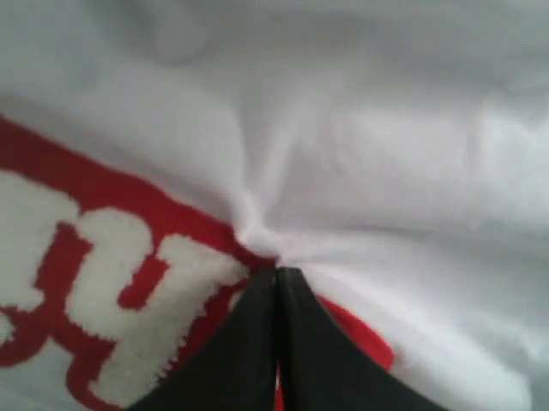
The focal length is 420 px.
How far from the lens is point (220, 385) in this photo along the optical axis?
6.4 cm

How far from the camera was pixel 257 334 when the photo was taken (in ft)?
0.268

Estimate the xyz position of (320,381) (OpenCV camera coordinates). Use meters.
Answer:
(0.007, 0.030, 0.065)

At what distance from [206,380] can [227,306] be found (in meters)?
0.056

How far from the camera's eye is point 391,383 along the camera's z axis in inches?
2.56

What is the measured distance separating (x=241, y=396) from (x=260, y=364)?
0.011 meters

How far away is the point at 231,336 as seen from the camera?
3.17 inches

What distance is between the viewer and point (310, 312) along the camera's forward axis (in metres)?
0.090

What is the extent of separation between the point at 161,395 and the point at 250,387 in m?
0.013

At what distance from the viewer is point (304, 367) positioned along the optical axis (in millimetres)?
70

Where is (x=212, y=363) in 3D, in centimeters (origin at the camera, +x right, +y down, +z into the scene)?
(-1.0, 3.0, 7.2)

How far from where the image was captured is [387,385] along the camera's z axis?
64mm

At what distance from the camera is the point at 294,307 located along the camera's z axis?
0.300 feet

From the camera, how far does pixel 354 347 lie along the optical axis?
77mm

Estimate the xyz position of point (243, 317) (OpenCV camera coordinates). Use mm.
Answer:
(-6, 27, 88)

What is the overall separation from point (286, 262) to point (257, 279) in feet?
0.063
